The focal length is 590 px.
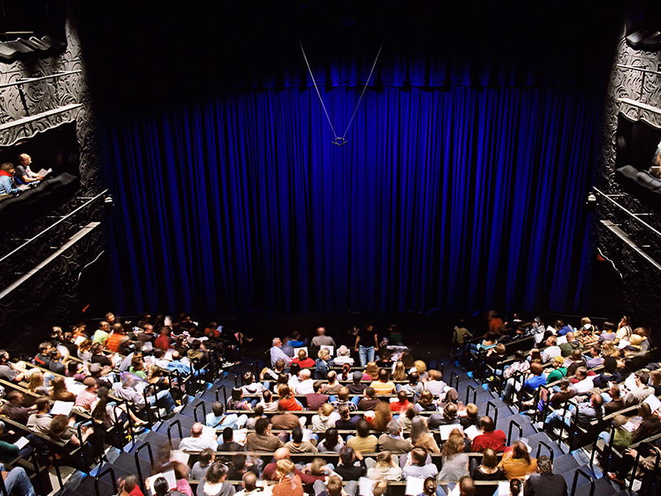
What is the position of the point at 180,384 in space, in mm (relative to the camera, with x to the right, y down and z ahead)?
(-2634, 2398, 10323)

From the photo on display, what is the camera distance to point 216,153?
13.3 m

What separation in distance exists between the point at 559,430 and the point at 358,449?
11.1ft

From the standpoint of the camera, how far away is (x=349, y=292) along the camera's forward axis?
1425 centimetres

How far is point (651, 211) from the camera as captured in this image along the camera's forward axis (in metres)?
10.0

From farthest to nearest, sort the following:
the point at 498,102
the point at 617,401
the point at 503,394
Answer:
1. the point at 498,102
2. the point at 503,394
3. the point at 617,401

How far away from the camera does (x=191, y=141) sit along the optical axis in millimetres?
13174

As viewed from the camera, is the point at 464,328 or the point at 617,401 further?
the point at 464,328

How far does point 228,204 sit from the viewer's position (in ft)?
44.6

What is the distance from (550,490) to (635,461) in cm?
167

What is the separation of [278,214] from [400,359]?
487 centimetres

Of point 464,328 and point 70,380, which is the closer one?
point 70,380

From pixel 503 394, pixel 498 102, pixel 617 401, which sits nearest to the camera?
pixel 617 401

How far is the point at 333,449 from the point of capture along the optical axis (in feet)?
26.4

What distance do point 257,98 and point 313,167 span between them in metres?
1.92

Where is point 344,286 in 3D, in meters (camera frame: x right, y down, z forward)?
(0.34, 0.92, 14.07)

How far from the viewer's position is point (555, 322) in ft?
42.0

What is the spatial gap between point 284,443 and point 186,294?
6721 mm

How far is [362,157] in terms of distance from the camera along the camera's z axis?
13.2 m

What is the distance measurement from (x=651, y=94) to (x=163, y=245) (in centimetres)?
1041

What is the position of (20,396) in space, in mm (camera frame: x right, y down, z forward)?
(-4652, 2228, 8877)

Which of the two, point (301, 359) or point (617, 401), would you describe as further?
point (301, 359)

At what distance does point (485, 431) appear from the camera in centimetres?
809
